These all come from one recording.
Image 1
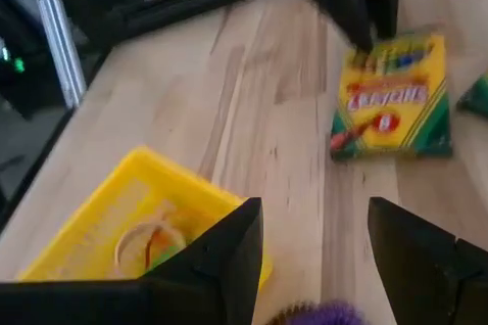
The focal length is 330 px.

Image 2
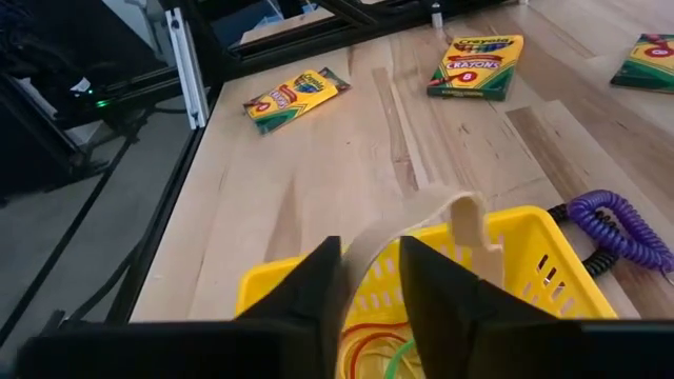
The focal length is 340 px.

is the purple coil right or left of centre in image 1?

Right.

